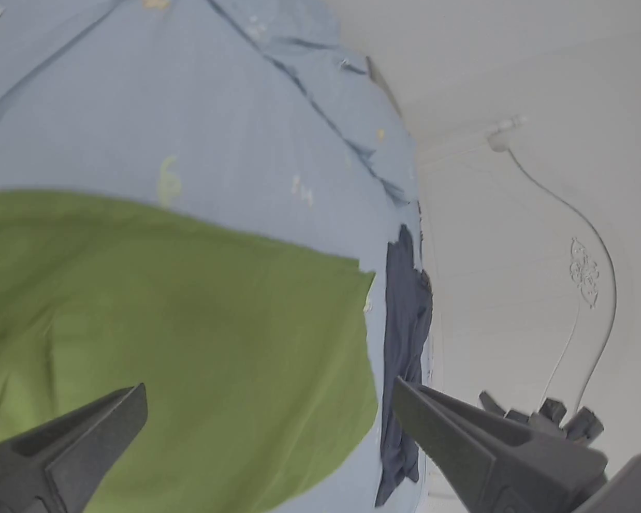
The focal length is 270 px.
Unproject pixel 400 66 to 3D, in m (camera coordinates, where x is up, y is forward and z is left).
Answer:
(1.049, 1.313, -0.485)

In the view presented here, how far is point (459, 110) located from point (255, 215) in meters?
1.484

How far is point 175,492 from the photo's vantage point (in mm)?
114

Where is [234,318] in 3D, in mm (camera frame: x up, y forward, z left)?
(-50, 203, 67)

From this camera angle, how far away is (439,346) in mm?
881

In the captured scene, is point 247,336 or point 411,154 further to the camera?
point 411,154

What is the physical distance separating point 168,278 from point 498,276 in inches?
39.43

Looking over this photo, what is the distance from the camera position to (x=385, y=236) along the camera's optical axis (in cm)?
64.6

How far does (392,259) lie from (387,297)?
94 mm

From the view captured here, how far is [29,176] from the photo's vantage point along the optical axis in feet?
0.328

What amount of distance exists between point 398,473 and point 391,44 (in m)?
1.734

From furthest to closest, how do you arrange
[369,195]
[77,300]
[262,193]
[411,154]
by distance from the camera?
[411,154]
[369,195]
[262,193]
[77,300]

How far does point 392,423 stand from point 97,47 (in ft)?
2.268

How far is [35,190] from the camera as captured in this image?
0.332 ft

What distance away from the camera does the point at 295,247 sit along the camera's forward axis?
309mm

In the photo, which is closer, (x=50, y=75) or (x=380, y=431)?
(x=50, y=75)

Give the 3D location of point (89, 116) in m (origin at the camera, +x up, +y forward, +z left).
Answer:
(0.106, 0.137, 0.165)

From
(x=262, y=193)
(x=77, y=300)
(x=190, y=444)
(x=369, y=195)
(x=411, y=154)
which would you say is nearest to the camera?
(x=77, y=300)

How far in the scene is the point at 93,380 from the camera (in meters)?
0.100

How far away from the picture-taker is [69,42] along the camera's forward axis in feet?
0.386

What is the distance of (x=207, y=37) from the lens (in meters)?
0.261

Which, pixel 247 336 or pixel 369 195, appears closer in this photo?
pixel 247 336

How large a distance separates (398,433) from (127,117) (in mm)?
657
